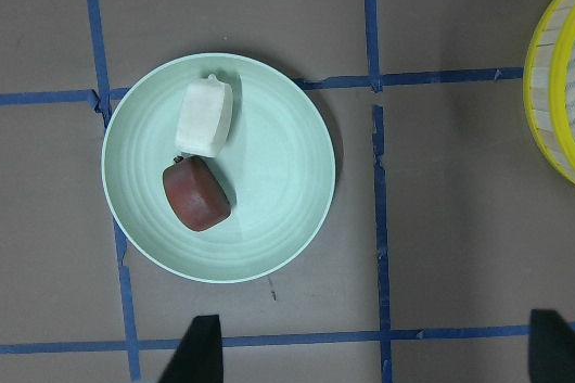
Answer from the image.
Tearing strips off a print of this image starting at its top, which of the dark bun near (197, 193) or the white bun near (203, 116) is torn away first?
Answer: The white bun
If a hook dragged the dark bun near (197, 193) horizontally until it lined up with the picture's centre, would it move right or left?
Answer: Right
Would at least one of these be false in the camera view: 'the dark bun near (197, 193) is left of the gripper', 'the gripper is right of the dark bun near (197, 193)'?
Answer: No
